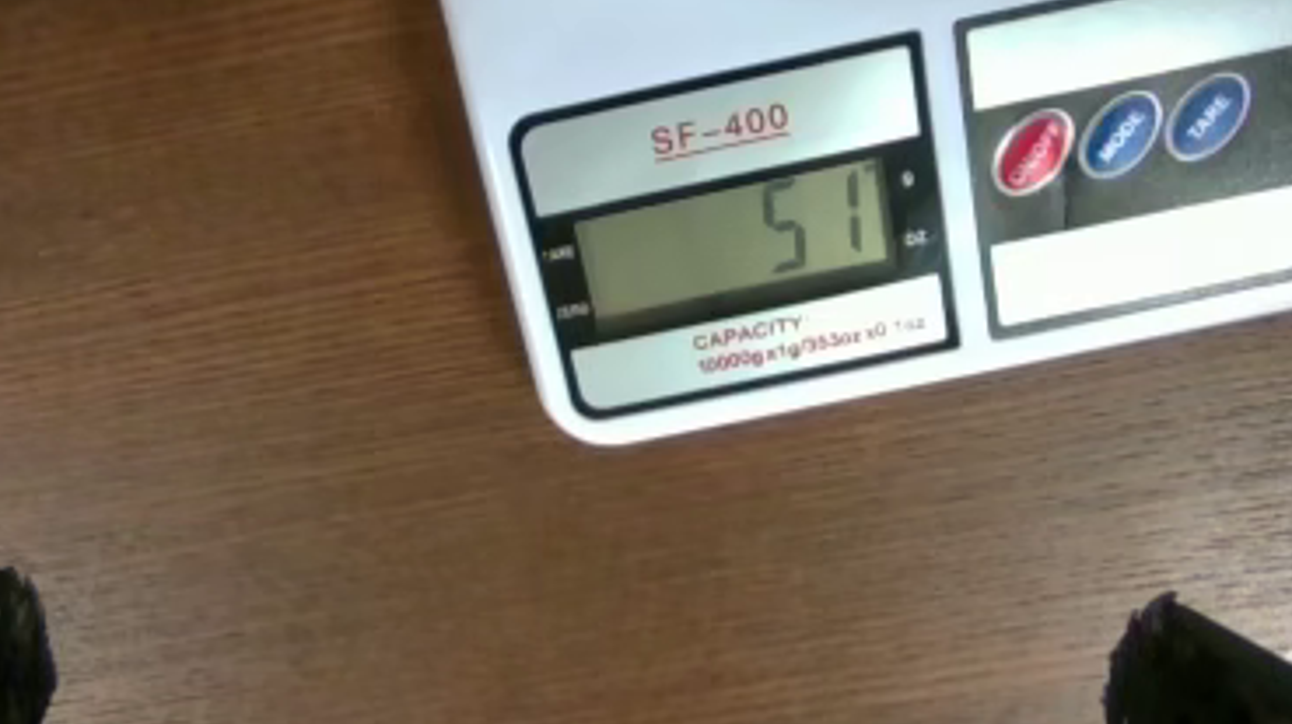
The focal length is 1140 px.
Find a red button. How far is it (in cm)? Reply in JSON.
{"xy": [1038, 145], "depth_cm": 18.8}
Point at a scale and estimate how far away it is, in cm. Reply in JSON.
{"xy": [898, 152], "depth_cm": 18.9}
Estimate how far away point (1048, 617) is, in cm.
22.4
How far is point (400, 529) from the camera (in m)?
0.224
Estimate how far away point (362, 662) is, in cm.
22.9
